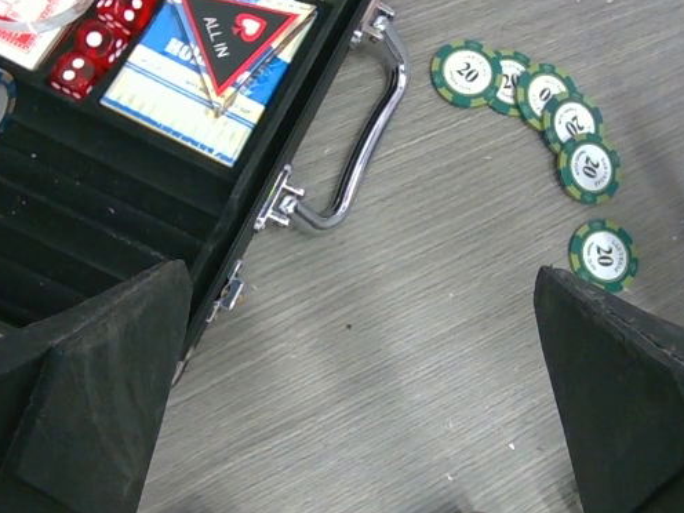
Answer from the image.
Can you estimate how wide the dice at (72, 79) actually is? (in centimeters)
2.0 cm

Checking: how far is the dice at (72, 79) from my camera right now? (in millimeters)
264 mm

